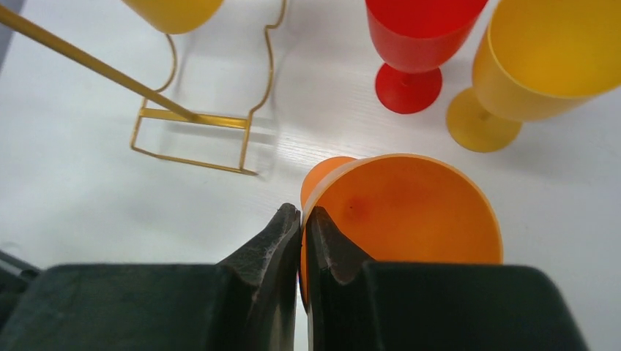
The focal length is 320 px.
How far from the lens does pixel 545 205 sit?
31.5 cm

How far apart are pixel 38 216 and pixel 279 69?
1.424 feet

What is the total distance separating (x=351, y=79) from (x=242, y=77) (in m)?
0.147

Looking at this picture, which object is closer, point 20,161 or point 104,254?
point 104,254

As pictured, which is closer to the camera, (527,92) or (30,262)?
(527,92)

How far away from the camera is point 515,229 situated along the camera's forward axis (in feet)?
1.046

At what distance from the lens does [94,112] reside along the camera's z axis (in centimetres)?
47.9

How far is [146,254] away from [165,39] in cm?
30.9

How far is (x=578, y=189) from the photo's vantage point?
309 millimetres

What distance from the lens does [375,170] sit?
0.467 ft

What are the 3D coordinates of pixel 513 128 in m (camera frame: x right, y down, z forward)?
(0.216, -0.048, 0.328)

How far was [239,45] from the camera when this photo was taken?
429 mm

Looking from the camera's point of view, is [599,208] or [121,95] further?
[121,95]

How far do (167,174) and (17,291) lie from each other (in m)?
0.278

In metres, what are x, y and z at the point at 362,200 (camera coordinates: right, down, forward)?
(0.030, 0.015, 0.175)

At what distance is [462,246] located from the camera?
140 millimetres

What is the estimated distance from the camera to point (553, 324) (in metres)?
0.031

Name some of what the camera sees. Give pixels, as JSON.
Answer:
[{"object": "orange wine glass", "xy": [411, 212]}, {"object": "red glass", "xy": [411, 44]}]
